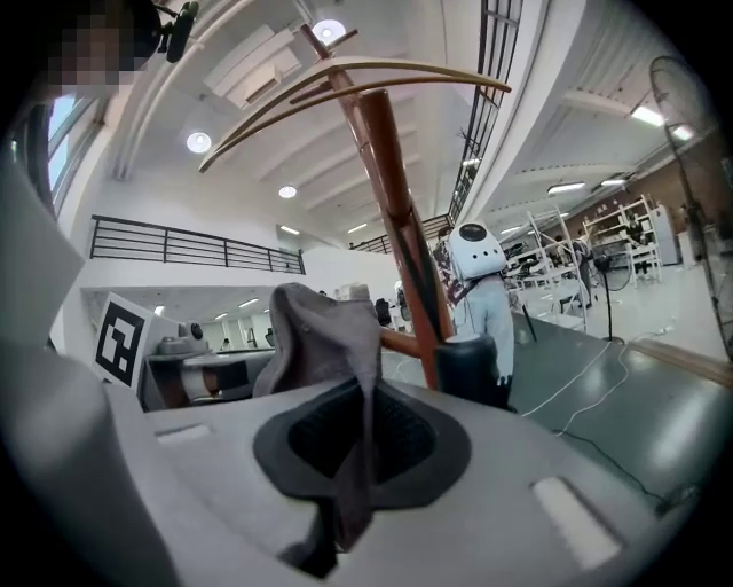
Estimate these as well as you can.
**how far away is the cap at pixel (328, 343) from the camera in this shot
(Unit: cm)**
11.3

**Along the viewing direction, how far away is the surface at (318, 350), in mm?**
115

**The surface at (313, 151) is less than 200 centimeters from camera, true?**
No

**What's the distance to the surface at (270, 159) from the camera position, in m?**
3.732

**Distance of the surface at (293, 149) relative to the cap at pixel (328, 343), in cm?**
568.8

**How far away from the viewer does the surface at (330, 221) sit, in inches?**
262.3

